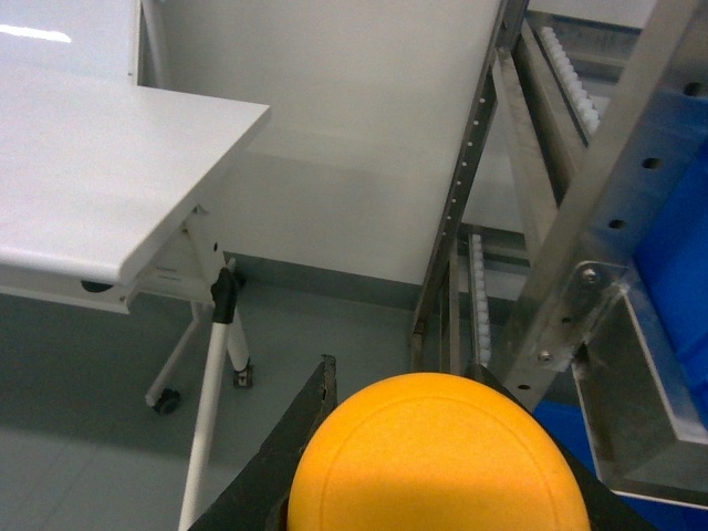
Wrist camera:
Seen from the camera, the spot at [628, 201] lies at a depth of 32.2 centimetres.
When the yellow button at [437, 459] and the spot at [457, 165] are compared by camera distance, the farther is the spot at [457, 165].
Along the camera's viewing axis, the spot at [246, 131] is 68.0 centimetres out.
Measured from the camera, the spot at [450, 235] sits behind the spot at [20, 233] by 63.0 centimetres.
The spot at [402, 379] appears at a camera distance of 7.3 centimetres.
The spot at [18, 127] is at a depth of 60.7 centimetres.
